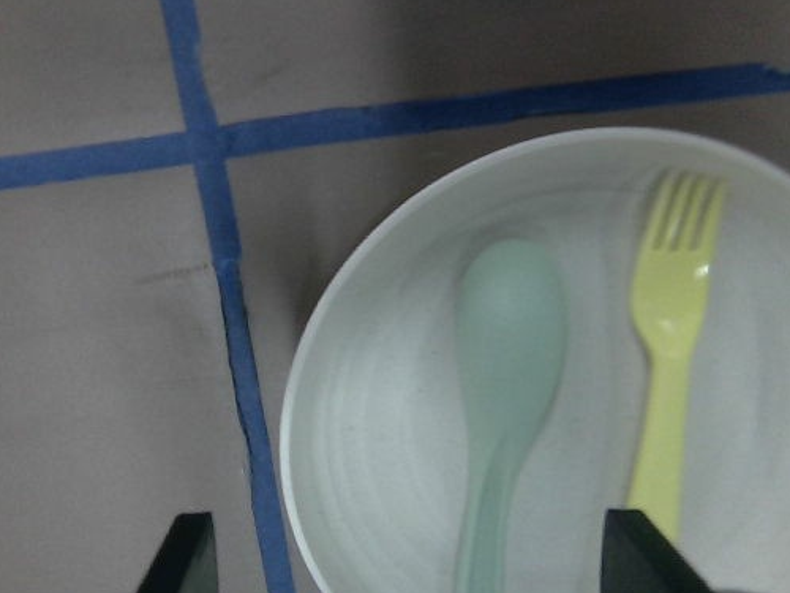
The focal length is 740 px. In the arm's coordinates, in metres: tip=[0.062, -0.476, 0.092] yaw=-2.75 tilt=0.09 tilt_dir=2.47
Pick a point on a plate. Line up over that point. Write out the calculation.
Plate: pixel (375, 457)
Going straight down, the gripper lands at: (383, 397)
Error right in the image ≈ -0.002 m
Error up in the image ≈ -0.022 m
Image right, in the arm's axes = (cos(yaw), sin(yaw)) = (cos(-2.75), sin(-2.75)) = (-0.924, -0.382)
Image up, in the arm's axes = (-sin(yaw), cos(yaw)) = (0.382, -0.924)
Move = error right * image right + error up * image up = -0.002 * (-0.924, -0.382) + (-0.022) * (0.382, -0.924) = (-0.007, 0.021) m
Target = tip + move = (0.062, -0.476) + (-0.007, 0.021) = (0.055, -0.455) m
Length of the move = sqrt((-0.007)^2 + 0.021^2) = 0.022 m
Lined up before moving (within 0.02 m)? 0.022 >= 0.02, so no
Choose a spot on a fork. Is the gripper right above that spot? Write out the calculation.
Fork: pixel (667, 377)
Going straight down, the gripper lands at: (383, 397)
Error right in the image ≈ 0.091 m
Error up in the image ≈ 0.008 m
Image right, in the arm's axes = (cos(yaw), sin(yaw)) = (cos(-2.75), sin(-2.75)) = (-0.924, -0.382)
Image up, in the arm's axes = (-sin(yaw), cos(yaw)) = (0.382, -0.924)
Move = error right * image right + error up * image up = 0.091 * (-0.924, -0.382) + 0.008 * (0.382, -0.924) = (-0.081, -0.042) m
Target = tip + move = (0.062, -0.476) + (-0.081, -0.042) = (-0.019, -0.518) m
Length of the move = sqrt((-0.081)^2 + (-0.042)^2) = 0.091 m
Lined up (within 0.02 m)? 0.091 >= 0.02, so no
